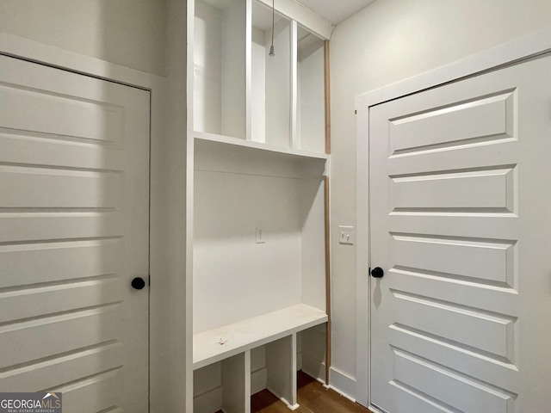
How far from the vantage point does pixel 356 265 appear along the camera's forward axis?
1.84 metres

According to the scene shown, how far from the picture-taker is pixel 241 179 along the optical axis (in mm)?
1907

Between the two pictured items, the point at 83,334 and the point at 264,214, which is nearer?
the point at 83,334

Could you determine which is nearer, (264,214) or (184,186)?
(184,186)

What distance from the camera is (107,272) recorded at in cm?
145

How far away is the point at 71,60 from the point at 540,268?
7.71 ft

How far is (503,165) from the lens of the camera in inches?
49.8

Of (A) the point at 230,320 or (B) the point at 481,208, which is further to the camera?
(A) the point at 230,320

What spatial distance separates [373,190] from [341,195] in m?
0.26

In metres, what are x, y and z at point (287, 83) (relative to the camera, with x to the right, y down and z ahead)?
(0.08, -0.86, 1.89)

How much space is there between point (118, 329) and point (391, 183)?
177 cm

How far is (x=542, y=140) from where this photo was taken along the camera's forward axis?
116 cm

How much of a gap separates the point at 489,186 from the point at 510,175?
89 mm

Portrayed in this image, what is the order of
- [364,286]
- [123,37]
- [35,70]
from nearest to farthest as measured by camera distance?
[35,70] < [123,37] < [364,286]

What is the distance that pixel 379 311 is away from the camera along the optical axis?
173 centimetres

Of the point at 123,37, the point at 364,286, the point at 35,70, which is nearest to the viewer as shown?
the point at 35,70

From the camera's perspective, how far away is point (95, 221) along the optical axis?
1411mm

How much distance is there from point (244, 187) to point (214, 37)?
101 centimetres

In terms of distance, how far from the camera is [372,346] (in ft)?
5.78

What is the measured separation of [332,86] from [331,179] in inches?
26.9

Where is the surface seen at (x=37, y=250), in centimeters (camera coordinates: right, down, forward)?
(-111, 21, 127)

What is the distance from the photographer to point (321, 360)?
2.09 m

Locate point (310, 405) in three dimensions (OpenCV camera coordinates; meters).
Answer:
(0.23, 1.34, 1.83)
